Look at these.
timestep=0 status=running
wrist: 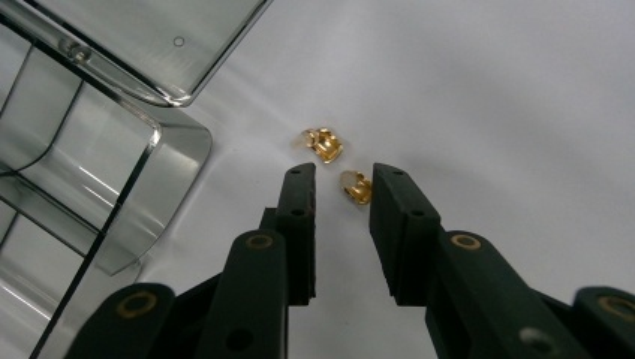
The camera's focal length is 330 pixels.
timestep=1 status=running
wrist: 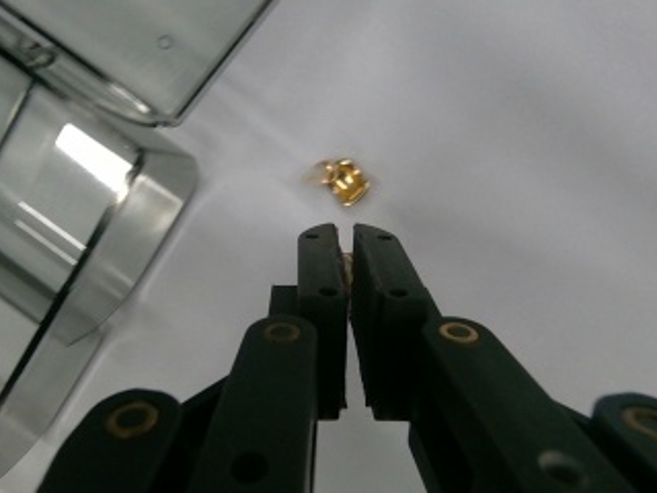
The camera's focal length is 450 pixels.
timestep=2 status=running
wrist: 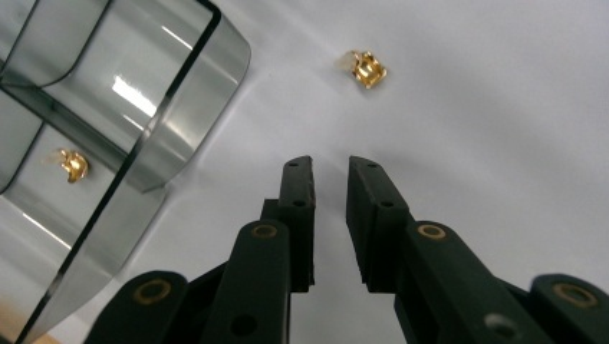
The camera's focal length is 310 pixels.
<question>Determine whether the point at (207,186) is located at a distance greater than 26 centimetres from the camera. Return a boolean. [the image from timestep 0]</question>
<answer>False</answer>
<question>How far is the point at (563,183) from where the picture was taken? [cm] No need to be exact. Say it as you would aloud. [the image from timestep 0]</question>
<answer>Twelve centimetres.</answer>
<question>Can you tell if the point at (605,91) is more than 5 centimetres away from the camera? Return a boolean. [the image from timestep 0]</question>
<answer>True</answer>
